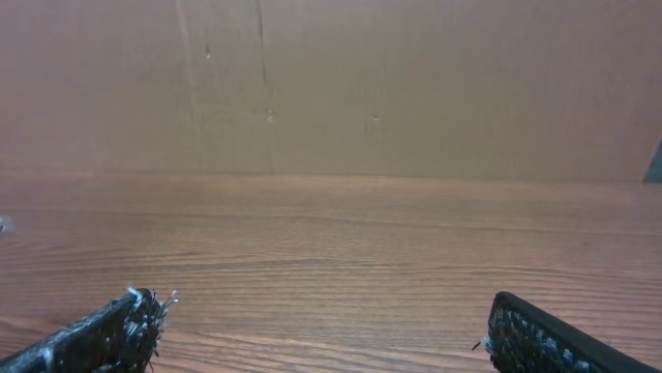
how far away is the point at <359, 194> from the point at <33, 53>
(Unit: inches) 25.4
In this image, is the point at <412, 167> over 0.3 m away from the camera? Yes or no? Yes.
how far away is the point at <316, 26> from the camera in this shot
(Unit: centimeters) 54.0
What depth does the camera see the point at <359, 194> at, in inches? 22.2
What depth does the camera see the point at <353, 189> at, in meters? 0.582
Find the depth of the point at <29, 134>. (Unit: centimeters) 67.8
